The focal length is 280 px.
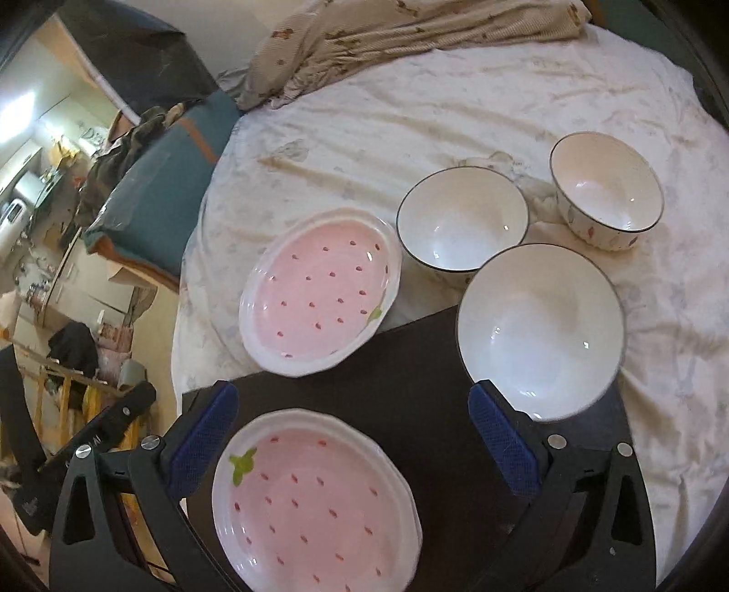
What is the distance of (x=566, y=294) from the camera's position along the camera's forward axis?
0.156 m

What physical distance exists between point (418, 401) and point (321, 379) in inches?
3.75

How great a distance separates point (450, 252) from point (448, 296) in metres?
0.046

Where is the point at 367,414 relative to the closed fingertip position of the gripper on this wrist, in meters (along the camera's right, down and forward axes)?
(0.011, 0.058, 0.096)

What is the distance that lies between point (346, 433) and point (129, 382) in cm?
169.0

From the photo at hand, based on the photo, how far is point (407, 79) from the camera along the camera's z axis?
44.2 centimetres

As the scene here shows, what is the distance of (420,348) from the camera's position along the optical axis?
0.229m

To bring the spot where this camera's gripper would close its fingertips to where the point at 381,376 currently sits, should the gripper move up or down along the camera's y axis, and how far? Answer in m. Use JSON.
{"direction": "down", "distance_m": 0.026}

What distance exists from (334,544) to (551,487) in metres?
0.214

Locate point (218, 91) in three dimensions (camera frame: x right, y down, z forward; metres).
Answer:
(-0.526, -0.825, 0.765)

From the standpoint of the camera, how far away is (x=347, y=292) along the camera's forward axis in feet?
0.963

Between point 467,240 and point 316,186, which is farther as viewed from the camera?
point 316,186

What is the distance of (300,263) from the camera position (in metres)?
0.344

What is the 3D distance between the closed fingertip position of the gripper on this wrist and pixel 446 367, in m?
0.112

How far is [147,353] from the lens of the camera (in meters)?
1.483

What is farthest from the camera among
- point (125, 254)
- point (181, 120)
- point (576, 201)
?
point (181, 120)

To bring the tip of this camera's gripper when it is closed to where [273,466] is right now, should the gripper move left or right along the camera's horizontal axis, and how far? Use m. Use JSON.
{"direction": "left", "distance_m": 0.074}

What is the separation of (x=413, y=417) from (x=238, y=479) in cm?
17.5

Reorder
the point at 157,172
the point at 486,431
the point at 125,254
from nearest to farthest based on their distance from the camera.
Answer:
the point at 486,431, the point at 125,254, the point at 157,172

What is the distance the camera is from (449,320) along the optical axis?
22.9 cm

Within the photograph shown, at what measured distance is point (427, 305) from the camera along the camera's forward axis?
0.802 feet

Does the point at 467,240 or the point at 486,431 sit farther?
the point at 467,240

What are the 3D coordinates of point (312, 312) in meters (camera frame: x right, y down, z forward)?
(-0.044, 0.010, 0.303)

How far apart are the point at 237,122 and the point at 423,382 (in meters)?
1.125

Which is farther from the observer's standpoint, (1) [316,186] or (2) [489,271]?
(1) [316,186]

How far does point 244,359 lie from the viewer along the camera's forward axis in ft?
1.036

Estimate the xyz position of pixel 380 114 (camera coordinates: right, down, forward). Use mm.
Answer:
(48, -329, 410)
